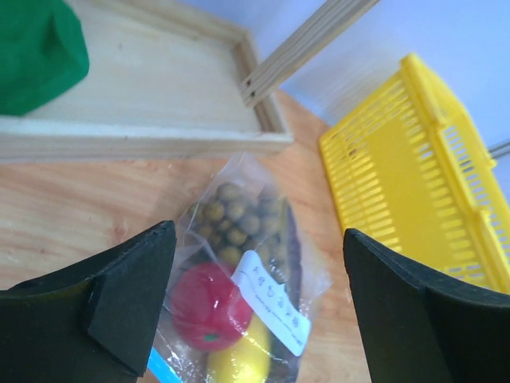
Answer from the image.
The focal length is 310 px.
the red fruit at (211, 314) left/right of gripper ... left
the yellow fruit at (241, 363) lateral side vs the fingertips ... left
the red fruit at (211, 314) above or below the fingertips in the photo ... below
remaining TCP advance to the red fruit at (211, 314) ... 10 millimeters
